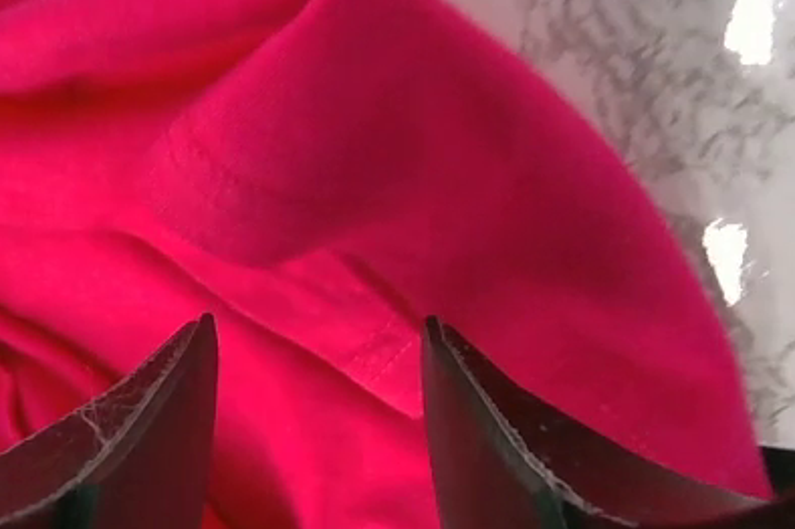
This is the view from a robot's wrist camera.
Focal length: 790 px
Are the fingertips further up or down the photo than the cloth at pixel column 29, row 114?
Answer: down
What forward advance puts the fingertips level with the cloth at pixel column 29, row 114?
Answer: 4.1 centimeters
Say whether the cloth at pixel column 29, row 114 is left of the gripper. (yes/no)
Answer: yes
